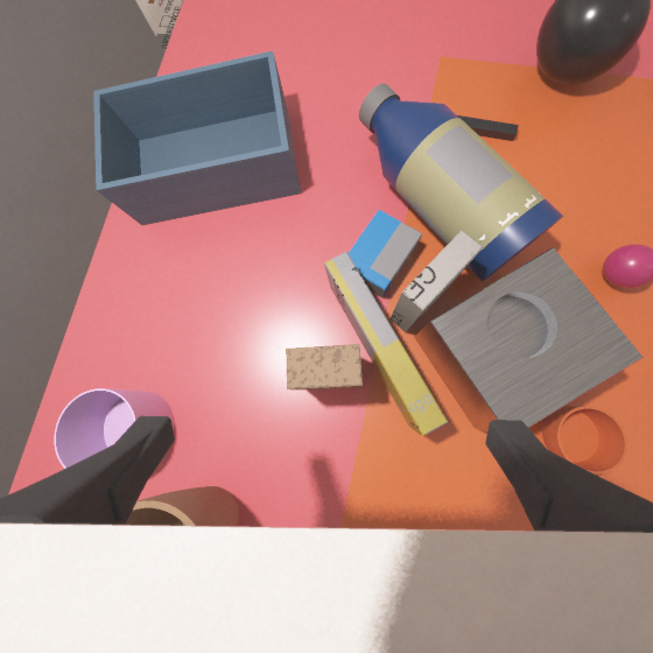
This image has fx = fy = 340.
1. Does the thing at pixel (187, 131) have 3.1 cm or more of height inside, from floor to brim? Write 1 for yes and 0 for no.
1
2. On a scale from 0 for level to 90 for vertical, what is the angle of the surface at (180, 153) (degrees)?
0 deg.
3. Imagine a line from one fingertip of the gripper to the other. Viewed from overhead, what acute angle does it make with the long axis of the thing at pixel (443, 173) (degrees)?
52 deg.
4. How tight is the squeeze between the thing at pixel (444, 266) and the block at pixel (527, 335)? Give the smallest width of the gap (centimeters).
0.7 cm.
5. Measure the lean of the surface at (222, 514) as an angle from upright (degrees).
10 deg.
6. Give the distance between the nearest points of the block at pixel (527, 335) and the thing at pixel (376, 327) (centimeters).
2.0 cm.
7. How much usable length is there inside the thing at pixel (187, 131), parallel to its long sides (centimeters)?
13.2 cm.
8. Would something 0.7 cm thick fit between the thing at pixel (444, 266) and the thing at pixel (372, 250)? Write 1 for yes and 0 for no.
1
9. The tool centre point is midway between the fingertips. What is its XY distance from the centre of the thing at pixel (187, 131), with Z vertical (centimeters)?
23.5 cm.
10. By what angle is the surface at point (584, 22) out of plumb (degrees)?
39 deg.
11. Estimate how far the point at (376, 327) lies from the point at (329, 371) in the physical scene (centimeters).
4.1 cm.
